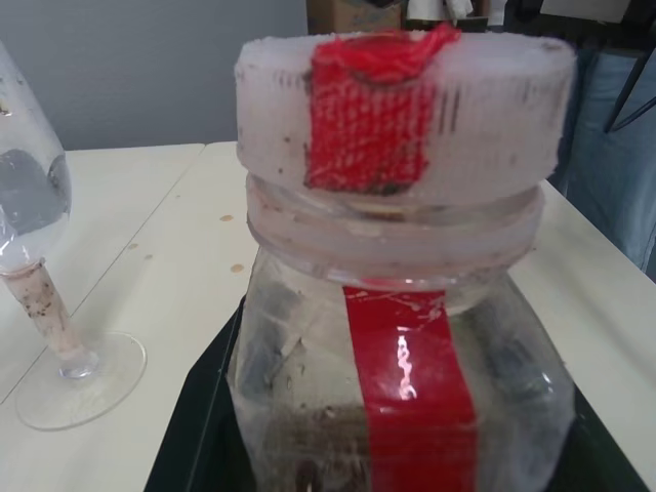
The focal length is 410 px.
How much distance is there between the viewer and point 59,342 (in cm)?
21.1

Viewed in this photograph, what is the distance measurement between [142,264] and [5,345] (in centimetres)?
10.5

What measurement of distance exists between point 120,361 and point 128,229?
175 mm

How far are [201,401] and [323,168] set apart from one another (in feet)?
0.138

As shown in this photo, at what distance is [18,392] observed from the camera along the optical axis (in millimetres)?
224

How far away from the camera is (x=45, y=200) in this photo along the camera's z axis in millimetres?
167

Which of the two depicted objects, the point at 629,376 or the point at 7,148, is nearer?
the point at 7,148

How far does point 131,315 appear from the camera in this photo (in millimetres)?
278

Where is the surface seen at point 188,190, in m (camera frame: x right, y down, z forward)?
(-0.153, -0.065, 0.442)

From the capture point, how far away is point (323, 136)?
63 millimetres

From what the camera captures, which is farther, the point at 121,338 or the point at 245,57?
the point at 121,338

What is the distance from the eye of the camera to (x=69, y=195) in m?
0.181

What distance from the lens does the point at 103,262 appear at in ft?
1.093

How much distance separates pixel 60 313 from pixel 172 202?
0.229m

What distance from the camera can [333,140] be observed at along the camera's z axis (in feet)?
0.208

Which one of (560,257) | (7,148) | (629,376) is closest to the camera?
(7,148)

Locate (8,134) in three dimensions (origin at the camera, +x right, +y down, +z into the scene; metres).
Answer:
(-0.118, -0.043, 0.147)
